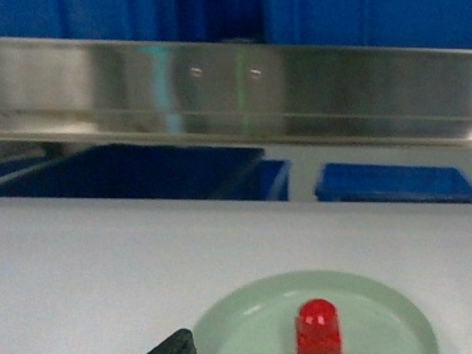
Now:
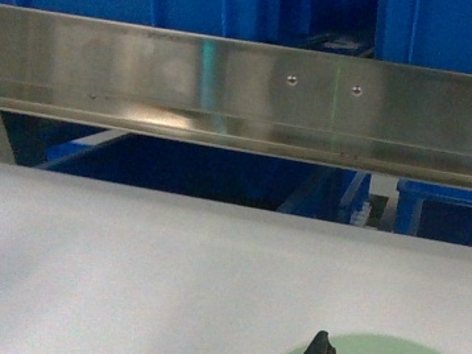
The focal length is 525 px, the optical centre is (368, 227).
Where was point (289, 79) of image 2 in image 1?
[194, 71]
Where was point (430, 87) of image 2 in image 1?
[318, 62]
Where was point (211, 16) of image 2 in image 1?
[113, 26]
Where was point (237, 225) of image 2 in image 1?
[167, 214]
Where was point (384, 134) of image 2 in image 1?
[286, 108]
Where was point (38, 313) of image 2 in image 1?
out of view
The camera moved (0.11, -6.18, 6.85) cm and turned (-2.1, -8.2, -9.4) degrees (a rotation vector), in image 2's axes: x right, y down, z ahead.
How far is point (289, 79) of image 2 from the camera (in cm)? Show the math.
Same point in image 1: (194, 71)
Lens distortion: small
Corrected for the turn = (194, 71) rotated by (2.1, 8.2, 9.4) degrees = (301, 35)
Parallax in y = 35 − 79 = -44 px
Pixels from centre = 35 − 227 = -192 px
Depth = (focal length × move down − pixels from centre × move ahead) ÷ parallax = (525 × (-6.18) − (-192) × 6.85) ÷ (-44) = (-3244.5 − (-1315.2)) ÷ (-44) = -1929.3 ÷ (-44) = 43.8 cm
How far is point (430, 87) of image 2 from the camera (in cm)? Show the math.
Same point in image 1: (318, 62)
Lens distortion: small
Corrected for the turn = (318, 62) rotated by (2.1, 8.2, 9.4) degrees = (422, 41)
Parallax in y = 41 − 87 = -46 px
Pixels from centre = 41 − 227 = -186 px
Depth = (focal length × move down − pixels from centre × move ahead) ÷ parallax = (525 × (-6.18) − (-186) × 6.85) ÷ (-46) = (-3244.5 − (-1274.1)) ÷ (-46) = -1970.4 ÷ (-46) = 42.8 cm
